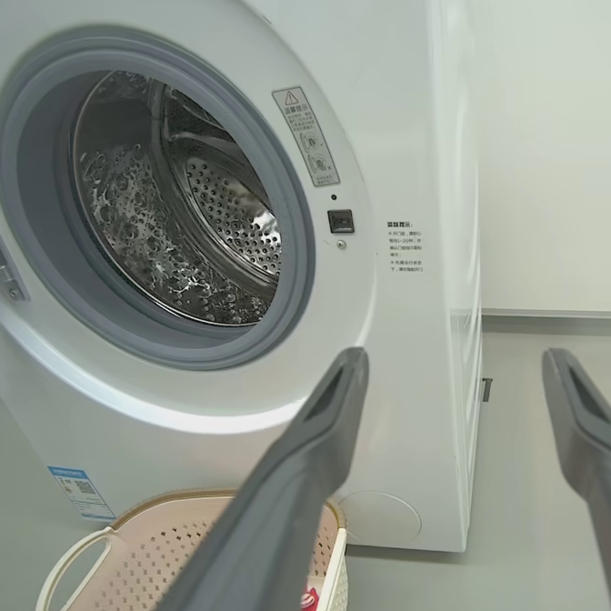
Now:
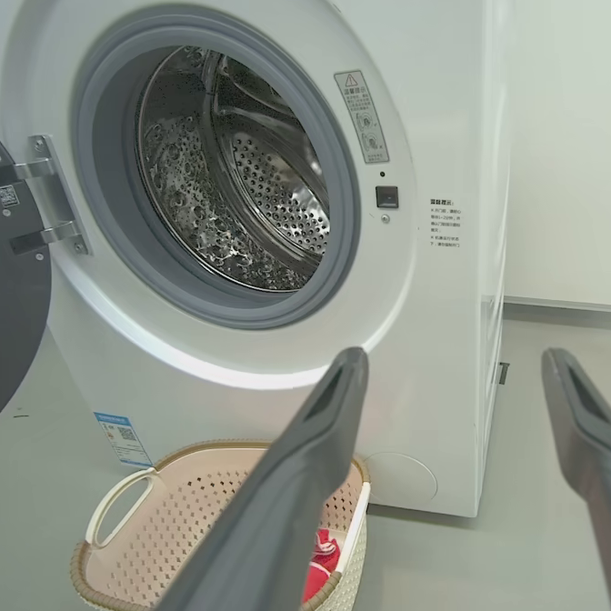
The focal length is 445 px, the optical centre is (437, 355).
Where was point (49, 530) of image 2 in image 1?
[7, 596]
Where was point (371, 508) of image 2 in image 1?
[350, 550]
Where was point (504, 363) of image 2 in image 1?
[486, 378]
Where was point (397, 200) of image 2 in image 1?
[352, 224]
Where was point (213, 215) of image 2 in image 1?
[170, 246]
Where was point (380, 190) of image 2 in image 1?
[333, 214]
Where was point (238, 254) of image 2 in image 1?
[198, 284]
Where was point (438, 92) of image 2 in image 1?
[386, 105]
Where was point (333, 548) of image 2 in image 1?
[311, 600]
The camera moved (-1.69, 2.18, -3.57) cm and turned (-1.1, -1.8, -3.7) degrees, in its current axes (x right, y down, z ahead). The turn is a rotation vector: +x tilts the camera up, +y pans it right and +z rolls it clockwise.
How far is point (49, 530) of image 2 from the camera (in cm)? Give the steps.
Same point in image 1: (7, 596)
Lens distortion: too large to triangulate
Estimated depth ≈ 65.0 cm
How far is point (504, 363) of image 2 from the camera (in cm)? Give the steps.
Same point in image 1: (486, 378)
Lens distortion: small
With the camera's turn undone = (486, 378) rotated by (1.1, 1.8, 3.7) degrees = (499, 373)
Shift in y = 373 - 363 = 10 px
Pixels from centre = 373 - 355 = 18 px
Depth = (focal length * move down - pixels from centre * move ahead) / shift = (445 * 2.18 - 18 * (-3.57)) / 10 = (970.1 - (-64.26)) / 10 = 1034.36 / 10 = 103.4 cm
